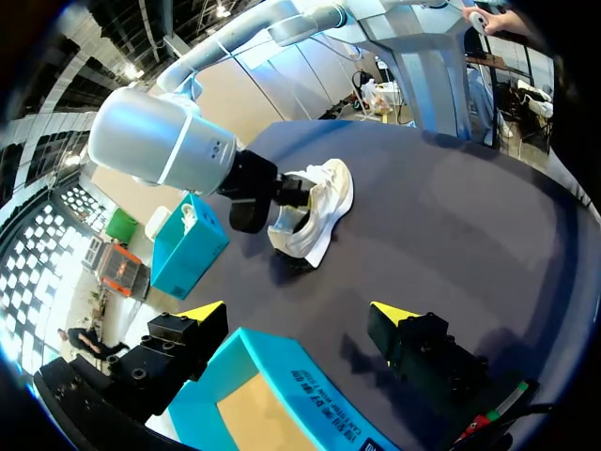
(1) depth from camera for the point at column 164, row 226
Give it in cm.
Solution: Maybe 79 centimetres.
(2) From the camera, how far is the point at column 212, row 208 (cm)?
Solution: Somewhere near 89 centimetres.
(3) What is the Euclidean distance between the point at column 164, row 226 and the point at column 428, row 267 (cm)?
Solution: It comes to 100 centimetres.
